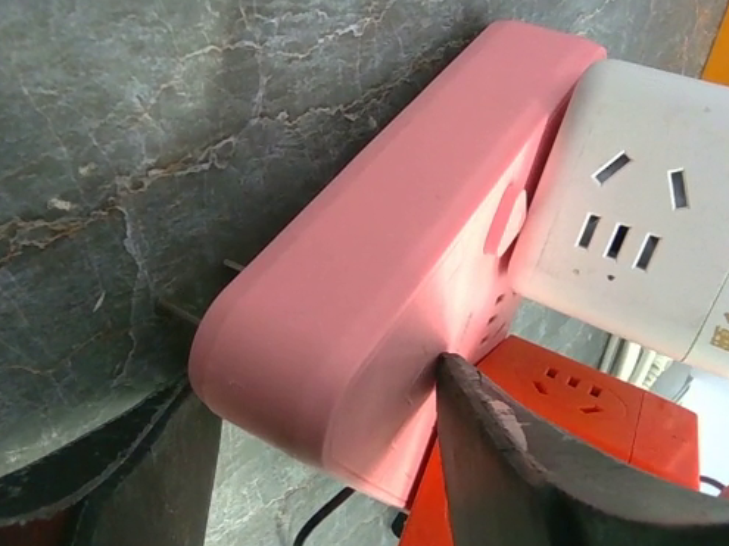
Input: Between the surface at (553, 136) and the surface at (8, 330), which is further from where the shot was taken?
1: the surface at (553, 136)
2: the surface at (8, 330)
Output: 1
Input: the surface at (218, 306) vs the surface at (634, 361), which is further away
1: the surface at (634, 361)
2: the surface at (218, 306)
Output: 1
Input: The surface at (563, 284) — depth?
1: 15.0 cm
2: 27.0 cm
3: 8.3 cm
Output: 1
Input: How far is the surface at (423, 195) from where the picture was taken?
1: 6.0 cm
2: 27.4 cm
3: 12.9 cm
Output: 3
